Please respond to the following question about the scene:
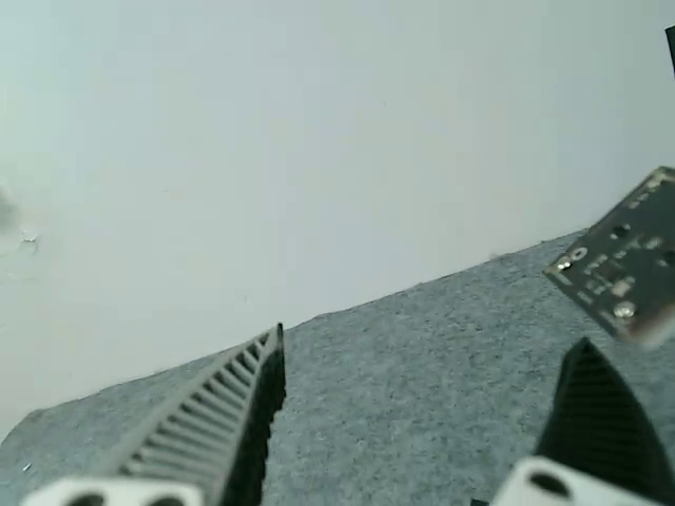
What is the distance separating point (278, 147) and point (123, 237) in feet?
0.594

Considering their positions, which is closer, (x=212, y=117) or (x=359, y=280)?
(x=212, y=117)

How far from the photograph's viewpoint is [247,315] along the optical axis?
497mm

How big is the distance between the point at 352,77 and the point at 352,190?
0.326ft

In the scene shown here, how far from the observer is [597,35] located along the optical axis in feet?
1.301

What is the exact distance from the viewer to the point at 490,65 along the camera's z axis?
16.03 inches

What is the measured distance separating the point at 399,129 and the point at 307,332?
0.706 feet

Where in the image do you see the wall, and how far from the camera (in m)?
(316, 137), 0.433 m

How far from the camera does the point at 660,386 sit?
26.7 cm

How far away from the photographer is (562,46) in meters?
0.401

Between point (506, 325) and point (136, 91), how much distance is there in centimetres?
37.2

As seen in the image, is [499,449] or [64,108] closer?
[499,449]

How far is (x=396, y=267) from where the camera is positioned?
473mm

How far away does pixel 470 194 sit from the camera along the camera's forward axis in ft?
1.464

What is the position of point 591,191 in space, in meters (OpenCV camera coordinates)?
(0.237, -0.058, 0.442)

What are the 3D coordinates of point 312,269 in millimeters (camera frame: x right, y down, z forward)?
(-23, 15, 477)

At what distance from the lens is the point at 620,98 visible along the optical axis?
0.413 meters

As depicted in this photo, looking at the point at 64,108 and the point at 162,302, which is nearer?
the point at 64,108
